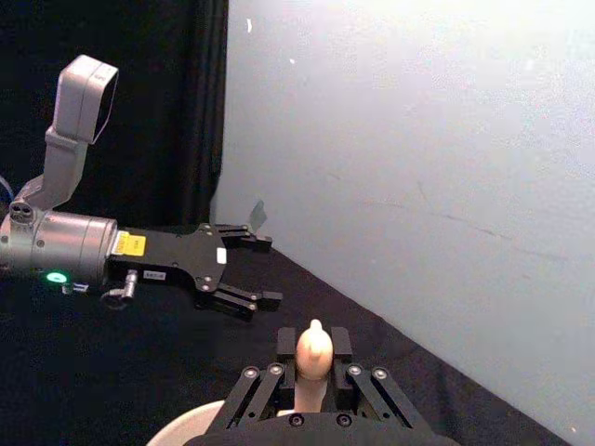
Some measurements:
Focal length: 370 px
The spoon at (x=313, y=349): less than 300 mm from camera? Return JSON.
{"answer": true}
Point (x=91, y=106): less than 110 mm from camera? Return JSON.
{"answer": false}
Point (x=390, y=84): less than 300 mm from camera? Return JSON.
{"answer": false}
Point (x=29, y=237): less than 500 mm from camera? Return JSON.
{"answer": true}
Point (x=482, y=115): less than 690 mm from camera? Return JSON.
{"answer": true}
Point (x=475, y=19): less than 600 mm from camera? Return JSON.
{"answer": true}
